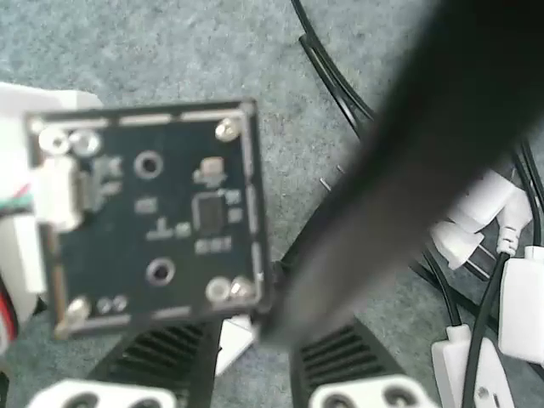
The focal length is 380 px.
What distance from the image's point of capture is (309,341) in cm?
9.2

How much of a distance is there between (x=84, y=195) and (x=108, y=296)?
1.8cm

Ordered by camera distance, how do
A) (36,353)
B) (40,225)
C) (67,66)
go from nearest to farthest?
(40,225) → (36,353) → (67,66)

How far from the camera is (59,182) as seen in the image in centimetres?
6.2

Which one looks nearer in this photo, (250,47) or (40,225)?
(40,225)

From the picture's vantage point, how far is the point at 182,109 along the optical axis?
0.07 metres

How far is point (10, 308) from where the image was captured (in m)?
0.10

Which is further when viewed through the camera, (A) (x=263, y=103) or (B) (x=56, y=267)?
(A) (x=263, y=103)

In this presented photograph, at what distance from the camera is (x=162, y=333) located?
90 mm

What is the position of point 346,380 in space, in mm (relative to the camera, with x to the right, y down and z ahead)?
(14, 37, 81)

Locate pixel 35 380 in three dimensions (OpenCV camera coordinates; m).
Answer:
(-0.130, 0.094, 0.203)

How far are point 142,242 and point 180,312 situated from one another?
0.01 meters

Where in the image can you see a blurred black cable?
[407, 170]

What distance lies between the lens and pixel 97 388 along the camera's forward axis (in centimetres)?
7.1

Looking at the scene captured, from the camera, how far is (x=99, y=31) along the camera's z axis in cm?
23.5

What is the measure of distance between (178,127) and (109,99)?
0.621 ft

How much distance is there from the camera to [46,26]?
0.768 ft

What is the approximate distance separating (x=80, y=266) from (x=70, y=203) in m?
0.01
